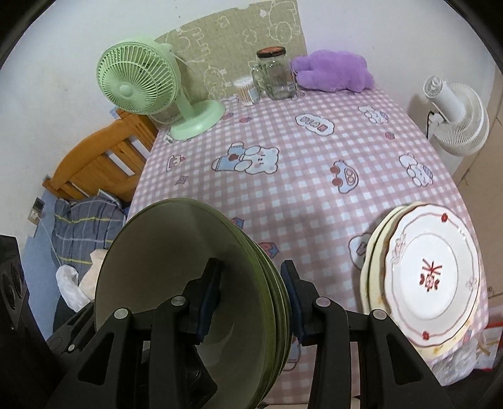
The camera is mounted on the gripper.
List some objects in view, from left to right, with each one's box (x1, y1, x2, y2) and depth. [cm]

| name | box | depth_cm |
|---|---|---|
| green fan | [97, 39, 225, 140] | 25.4 |
| cotton swab container | [233, 76, 260, 106] | 42.8 |
| glass jar | [252, 47, 296, 100] | 37.5 |
| purple plush toy | [291, 50, 374, 92] | 36.7 |

